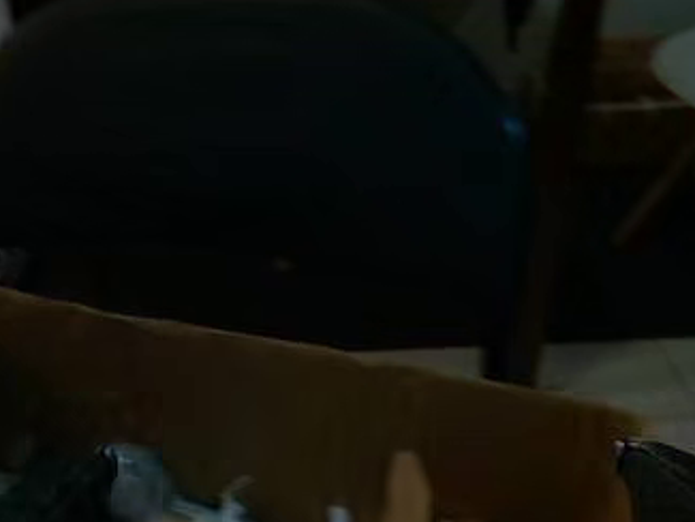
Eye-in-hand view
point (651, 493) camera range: 10.3 centimeters
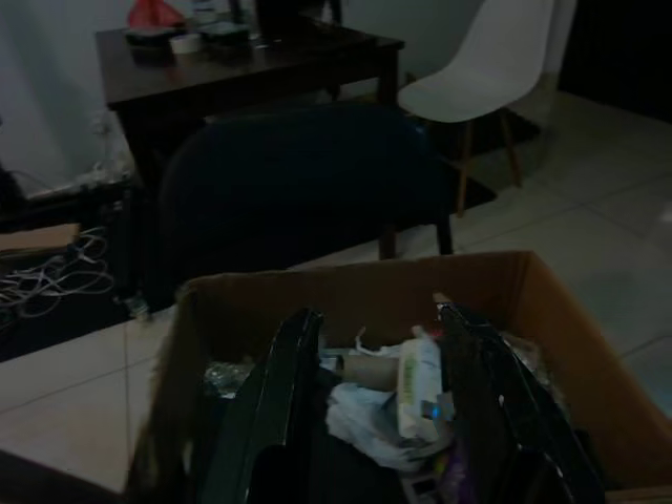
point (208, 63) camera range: 98.7 centimeters
